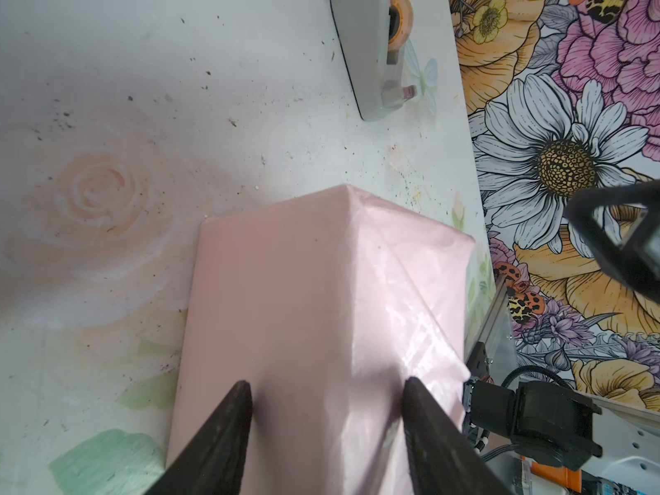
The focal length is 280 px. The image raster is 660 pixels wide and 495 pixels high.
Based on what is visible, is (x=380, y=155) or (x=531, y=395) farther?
(x=531, y=395)

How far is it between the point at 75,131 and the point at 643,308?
82.5 cm

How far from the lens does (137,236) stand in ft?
0.491

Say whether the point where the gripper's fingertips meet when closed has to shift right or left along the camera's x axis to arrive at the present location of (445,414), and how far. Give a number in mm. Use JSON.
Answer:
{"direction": "right", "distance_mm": 33}

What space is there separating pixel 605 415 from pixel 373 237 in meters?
0.448

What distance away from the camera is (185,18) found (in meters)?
0.168

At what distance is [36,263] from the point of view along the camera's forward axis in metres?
0.123

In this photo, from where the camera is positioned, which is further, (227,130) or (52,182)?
(227,130)

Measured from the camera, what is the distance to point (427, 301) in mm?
104

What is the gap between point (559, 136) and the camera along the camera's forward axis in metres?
0.502

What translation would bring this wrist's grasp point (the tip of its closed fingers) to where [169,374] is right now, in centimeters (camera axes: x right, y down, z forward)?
(-9.0, 2.0, 6.5)

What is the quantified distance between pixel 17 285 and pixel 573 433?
0.516 metres

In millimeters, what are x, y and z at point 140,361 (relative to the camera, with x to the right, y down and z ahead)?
(-102, 57, 150)

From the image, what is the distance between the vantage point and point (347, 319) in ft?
0.261

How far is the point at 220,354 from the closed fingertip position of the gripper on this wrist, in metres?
0.055

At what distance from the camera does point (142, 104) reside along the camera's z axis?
0.497 feet

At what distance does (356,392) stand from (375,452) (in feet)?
0.061

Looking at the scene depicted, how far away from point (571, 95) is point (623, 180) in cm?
16.2

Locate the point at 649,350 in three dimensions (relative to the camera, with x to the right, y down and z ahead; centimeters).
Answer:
(61.5, 18.5, 54.8)

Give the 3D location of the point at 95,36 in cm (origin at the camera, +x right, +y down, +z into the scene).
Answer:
(-11.9, -10.0, 13.7)

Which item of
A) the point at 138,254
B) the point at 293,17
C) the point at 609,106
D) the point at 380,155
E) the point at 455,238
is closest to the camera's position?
the point at 455,238

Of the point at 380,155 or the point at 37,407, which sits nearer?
the point at 37,407

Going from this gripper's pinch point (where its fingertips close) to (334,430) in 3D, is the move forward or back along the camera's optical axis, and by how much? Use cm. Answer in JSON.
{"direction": "back", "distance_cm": 2.1}

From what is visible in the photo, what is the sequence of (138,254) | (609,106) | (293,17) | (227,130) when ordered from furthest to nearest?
(609,106), (293,17), (227,130), (138,254)

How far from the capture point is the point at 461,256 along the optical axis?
11.9cm

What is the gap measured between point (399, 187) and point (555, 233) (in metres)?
0.437

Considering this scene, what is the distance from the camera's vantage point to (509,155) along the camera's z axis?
561 millimetres
